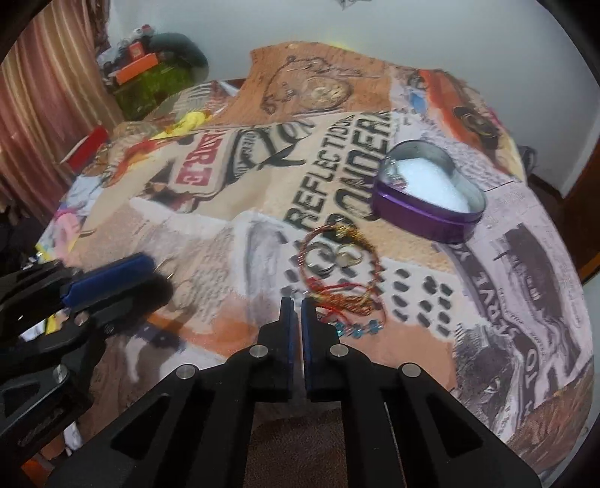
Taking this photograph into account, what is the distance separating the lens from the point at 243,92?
19.86 inches

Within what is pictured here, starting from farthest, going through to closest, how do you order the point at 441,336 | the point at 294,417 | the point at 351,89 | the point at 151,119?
the point at 151,119 → the point at 351,89 → the point at 441,336 → the point at 294,417

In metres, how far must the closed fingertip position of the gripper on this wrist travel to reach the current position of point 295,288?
0.014

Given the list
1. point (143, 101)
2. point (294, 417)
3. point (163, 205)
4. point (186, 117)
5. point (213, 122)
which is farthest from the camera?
point (143, 101)

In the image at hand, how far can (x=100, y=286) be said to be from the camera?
82mm

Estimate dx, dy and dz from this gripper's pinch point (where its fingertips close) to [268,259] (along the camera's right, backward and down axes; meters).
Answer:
(-0.016, -0.016, -0.030)

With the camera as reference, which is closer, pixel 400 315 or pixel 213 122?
pixel 400 315

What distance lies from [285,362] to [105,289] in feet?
0.299

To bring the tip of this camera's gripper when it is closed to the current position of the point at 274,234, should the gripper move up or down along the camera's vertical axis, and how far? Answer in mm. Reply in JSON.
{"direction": "up", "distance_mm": 45}

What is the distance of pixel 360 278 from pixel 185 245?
13.1 cm

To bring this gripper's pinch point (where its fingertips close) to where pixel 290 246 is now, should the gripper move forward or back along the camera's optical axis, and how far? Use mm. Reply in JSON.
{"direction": "forward", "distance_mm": 23}

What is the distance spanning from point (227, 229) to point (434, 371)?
0.160m

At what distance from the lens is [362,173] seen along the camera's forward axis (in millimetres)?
206

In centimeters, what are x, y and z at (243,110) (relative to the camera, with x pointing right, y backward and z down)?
(-11.4, -47.0, -32.5)

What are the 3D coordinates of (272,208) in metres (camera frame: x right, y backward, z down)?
(-0.014, -0.167, -0.029)

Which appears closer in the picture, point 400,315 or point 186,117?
point 400,315

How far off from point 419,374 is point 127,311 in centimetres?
11.1

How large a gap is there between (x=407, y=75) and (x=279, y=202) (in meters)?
0.710

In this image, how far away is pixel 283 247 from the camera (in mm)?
151

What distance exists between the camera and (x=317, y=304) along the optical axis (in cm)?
12.7

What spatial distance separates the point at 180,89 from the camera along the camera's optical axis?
1175mm

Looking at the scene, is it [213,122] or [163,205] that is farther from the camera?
[213,122]

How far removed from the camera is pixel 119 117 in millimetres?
1116

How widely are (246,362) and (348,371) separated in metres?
0.035

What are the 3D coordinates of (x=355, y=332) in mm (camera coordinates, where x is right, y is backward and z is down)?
(34, -114, 44)

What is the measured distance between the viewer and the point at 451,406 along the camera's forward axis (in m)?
0.044

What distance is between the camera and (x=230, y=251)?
0.480 ft
